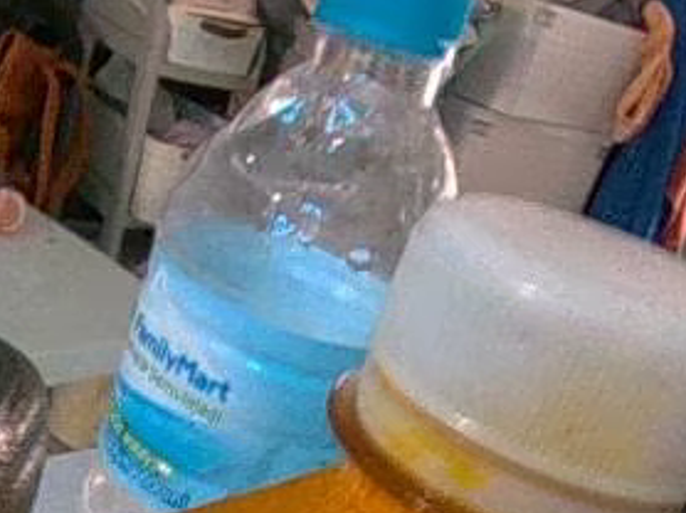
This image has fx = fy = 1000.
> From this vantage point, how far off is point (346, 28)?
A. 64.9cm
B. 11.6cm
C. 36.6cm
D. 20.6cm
D.
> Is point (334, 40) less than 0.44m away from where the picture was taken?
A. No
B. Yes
B.
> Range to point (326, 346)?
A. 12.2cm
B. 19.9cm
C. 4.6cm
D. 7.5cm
B.
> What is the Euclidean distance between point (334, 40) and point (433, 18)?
2.0cm
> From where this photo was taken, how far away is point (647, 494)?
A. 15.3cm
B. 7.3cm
B.
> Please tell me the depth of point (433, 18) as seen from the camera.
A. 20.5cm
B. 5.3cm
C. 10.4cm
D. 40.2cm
A.
